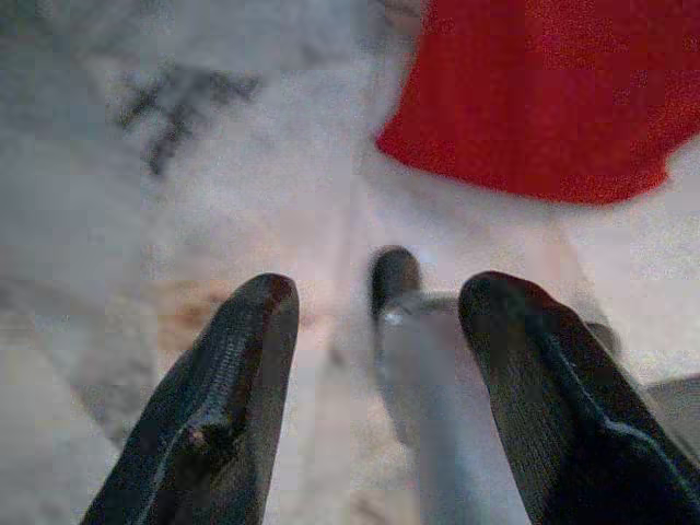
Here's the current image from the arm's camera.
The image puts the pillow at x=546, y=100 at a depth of 406 mm.
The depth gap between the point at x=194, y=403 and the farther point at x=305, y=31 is 543 mm.
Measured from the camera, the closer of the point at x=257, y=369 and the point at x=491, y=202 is the point at x=257, y=369.
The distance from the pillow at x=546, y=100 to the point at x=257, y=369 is 426 mm.
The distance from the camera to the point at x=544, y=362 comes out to 67 mm.
